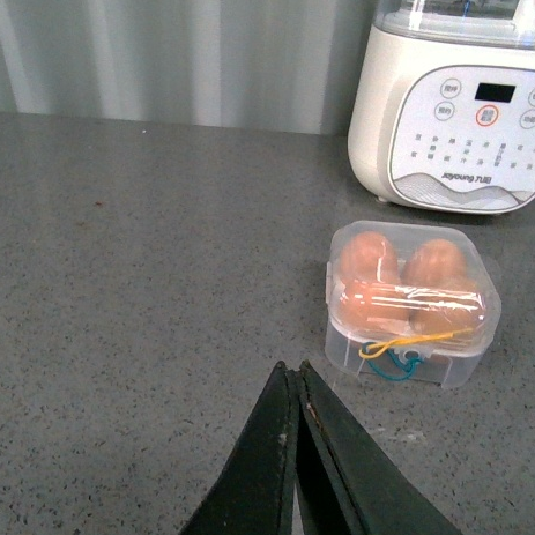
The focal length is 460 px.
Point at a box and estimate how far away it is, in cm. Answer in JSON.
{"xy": [410, 292], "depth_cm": 27.3}
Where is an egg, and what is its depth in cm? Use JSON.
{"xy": [436, 262], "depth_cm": 31.3}
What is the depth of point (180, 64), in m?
0.687
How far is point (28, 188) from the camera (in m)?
0.515
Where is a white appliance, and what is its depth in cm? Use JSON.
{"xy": [472, 84], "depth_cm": 40.5}
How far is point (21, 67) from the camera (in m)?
0.707
